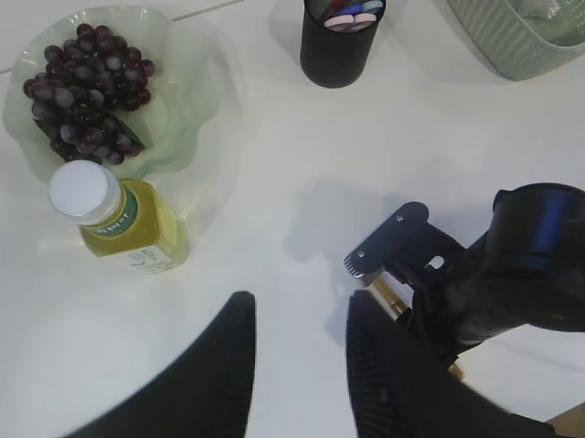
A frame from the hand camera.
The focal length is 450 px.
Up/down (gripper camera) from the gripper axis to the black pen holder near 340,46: up
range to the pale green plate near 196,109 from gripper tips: 16.5 in
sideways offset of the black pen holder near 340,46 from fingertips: right 1.7 in
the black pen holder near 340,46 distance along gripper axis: 15.0 in
